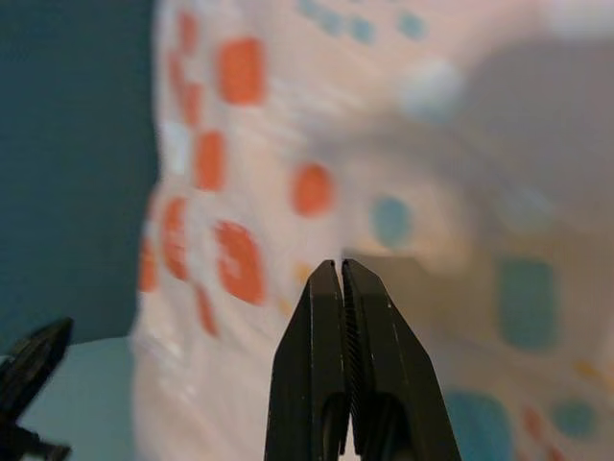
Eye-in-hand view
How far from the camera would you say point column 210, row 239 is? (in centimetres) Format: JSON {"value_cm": 17.7}
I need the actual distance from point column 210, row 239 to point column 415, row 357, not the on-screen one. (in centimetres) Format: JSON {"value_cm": 12.3}
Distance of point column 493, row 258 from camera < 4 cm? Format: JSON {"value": false}
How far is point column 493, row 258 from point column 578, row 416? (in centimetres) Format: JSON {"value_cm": 4.2}
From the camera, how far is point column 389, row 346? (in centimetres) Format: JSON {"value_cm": 7.4}
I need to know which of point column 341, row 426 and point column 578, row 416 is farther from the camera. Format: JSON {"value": "point column 578, row 416"}
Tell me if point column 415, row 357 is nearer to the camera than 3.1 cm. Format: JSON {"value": false}
